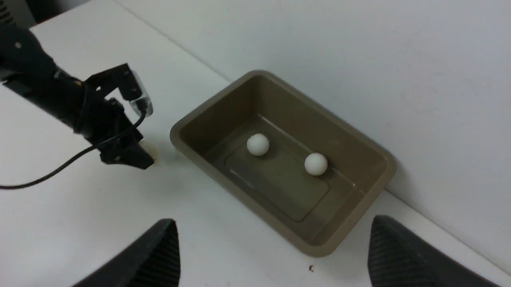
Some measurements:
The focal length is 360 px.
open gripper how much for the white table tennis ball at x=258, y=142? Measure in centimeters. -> 4.1
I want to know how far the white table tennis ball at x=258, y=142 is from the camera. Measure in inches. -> 25.2
